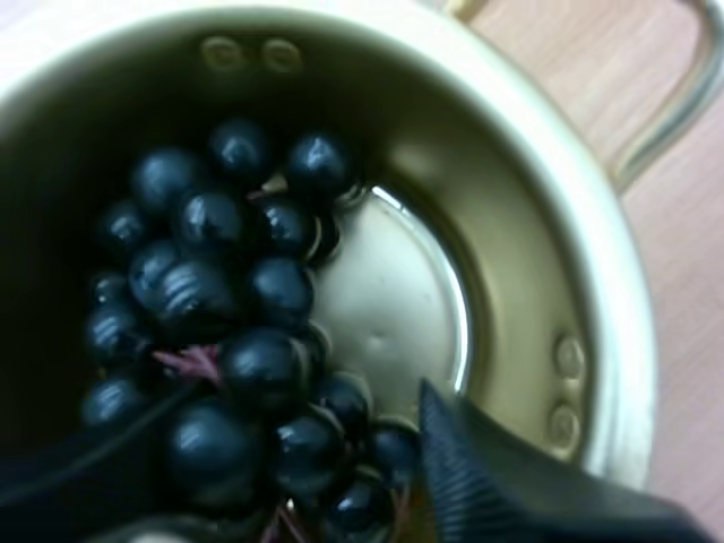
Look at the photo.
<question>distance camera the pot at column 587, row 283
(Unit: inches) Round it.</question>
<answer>3</answer>
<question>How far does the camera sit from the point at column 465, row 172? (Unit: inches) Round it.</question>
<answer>5</answer>
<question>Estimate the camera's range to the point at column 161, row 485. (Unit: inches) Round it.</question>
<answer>3</answer>
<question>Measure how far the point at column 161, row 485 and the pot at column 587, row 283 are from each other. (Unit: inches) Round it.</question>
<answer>4</answer>
